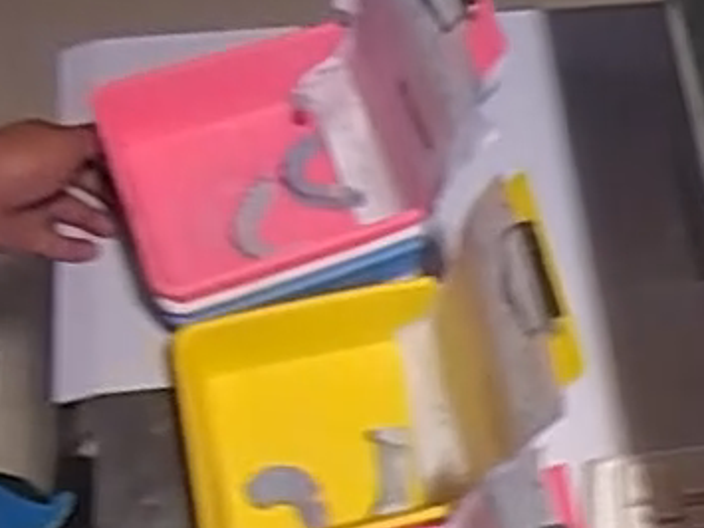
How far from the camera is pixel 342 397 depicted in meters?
0.81

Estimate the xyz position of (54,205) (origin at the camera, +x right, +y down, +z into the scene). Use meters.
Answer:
(-0.195, -0.038, 0.859)

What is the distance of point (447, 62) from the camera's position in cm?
69.5

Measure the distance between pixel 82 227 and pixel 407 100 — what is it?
25.2 cm

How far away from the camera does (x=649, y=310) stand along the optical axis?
0.86 metres

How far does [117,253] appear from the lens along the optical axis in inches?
33.90

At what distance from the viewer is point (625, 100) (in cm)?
87.8

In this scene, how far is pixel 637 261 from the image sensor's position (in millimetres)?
858

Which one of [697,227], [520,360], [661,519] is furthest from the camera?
[697,227]

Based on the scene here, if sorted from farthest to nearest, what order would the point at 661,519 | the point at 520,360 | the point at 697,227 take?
the point at 697,227 > the point at 661,519 > the point at 520,360

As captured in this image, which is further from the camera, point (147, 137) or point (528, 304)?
point (147, 137)

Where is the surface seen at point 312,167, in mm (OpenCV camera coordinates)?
(-25, -62, 822)

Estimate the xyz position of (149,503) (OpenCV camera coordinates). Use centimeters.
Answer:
(-12.4, 14.7, 78.2)

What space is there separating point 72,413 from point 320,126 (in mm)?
245

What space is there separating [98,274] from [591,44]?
1.263 feet

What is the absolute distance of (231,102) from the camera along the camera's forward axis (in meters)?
0.83

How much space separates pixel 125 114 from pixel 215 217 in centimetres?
9.0

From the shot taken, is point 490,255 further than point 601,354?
No

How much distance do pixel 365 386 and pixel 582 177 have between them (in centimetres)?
23.1

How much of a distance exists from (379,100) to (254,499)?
26.2 centimetres

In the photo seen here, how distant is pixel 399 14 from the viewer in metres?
0.73

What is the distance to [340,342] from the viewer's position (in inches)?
32.13
